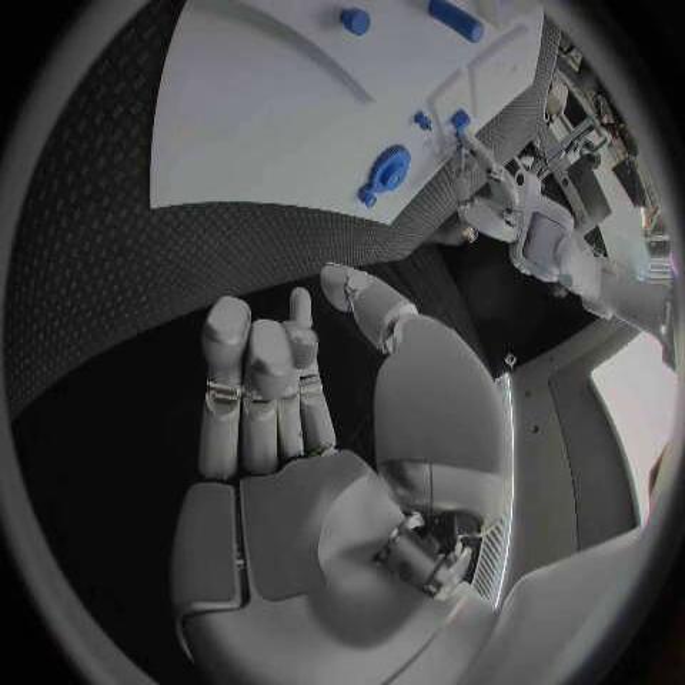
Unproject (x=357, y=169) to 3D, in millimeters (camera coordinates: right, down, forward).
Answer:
(24, -160, 187)

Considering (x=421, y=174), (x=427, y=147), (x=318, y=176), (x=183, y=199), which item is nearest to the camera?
(x=183, y=199)

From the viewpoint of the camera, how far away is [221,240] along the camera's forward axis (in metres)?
0.161

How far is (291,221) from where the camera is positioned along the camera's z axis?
208 millimetres

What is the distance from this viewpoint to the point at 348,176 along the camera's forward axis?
0.192 meters

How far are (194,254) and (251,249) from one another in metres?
0.068

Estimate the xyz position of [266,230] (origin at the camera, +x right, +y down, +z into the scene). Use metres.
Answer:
(-0.079, -0.100, 0.193)

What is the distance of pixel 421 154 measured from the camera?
213 mm

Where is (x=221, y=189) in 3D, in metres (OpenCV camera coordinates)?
(-0.090, -0.096, 0.117)

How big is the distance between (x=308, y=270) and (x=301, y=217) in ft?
0.437

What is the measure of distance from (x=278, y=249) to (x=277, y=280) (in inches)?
2.68

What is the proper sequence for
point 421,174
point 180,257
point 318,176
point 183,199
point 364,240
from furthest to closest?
1. point 364,240
2. point 421,174
3. point 318,176
4. point 180,257
5. point 183,199

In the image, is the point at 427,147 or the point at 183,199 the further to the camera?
the point at 427,147

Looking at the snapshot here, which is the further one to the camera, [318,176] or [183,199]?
[318,176]

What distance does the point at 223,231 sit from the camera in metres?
0.154

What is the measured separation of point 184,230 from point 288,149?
0.104 m

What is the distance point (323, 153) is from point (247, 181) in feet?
0.237

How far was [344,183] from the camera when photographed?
7.80 inches

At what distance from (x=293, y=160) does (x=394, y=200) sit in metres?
0.229

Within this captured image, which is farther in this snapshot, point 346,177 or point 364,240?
point 364,240

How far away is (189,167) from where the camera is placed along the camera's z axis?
85mm

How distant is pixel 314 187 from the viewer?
0.590ft

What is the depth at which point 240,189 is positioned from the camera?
0.128 meters
